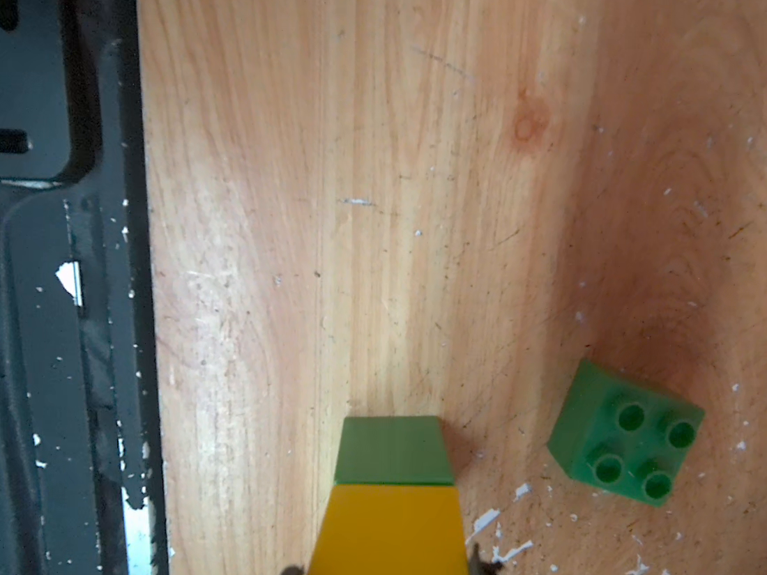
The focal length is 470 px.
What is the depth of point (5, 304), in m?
0.147
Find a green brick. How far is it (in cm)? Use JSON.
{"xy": [627, 431], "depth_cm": 13.6}
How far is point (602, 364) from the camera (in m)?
0.152
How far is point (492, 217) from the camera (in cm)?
14.3
